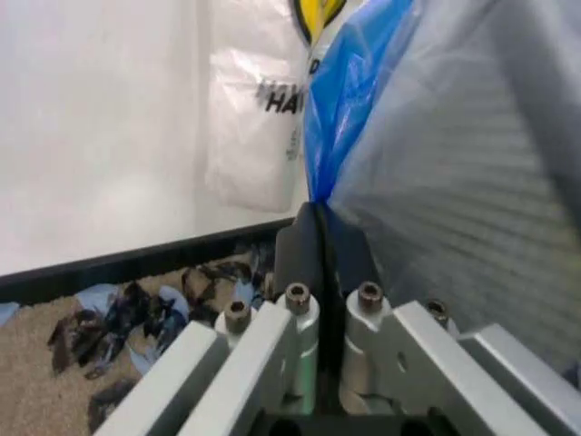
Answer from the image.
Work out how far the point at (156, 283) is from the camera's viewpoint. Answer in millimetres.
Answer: Estimated at 468 millimetres.
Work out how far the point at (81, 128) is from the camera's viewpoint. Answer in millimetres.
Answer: Estimated at 314 millimetres.
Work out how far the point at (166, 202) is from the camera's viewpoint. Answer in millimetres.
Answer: Estimated at 424 millimetres.
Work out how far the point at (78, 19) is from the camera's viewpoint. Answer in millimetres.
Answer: Estimated at 263 millimetres.
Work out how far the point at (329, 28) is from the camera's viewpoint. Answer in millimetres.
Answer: Estimated at 370 millimetres.
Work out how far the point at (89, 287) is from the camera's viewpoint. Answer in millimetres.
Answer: Estimated at 423 millimetres.
